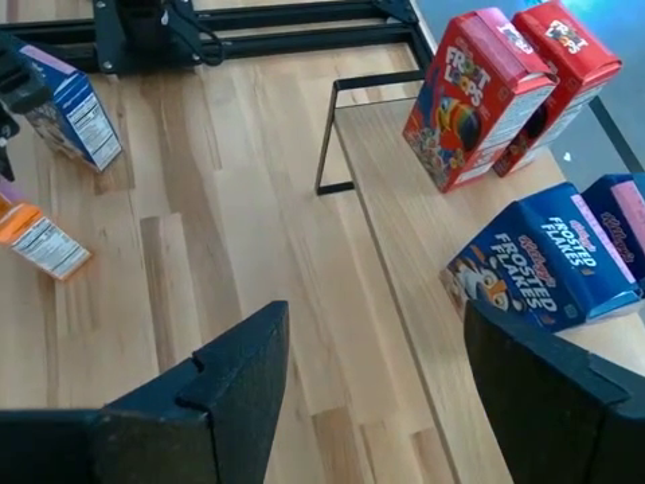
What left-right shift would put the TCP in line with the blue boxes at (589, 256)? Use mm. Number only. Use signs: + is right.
117
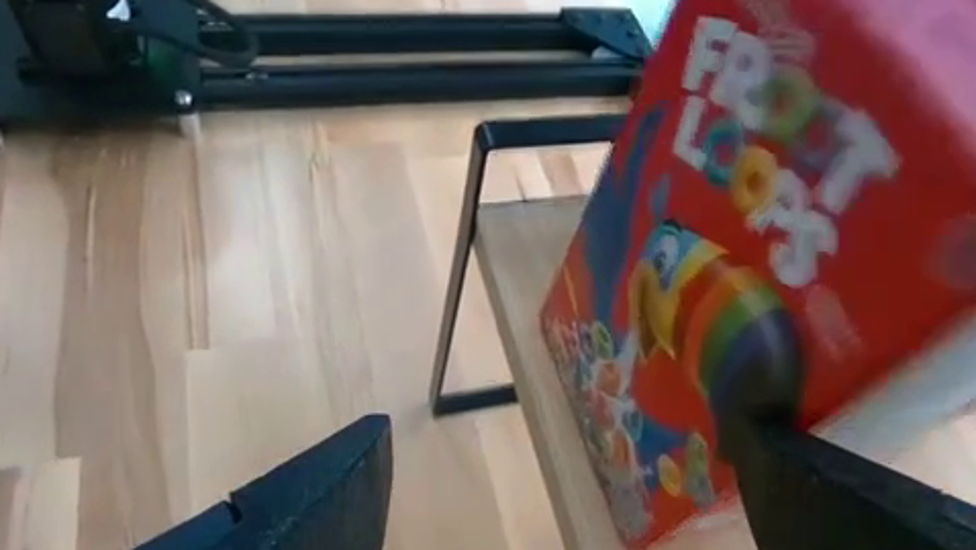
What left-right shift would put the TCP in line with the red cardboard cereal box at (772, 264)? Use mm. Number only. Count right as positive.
31
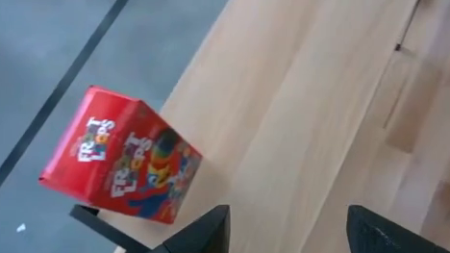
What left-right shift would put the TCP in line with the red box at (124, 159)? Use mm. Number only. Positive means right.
-101
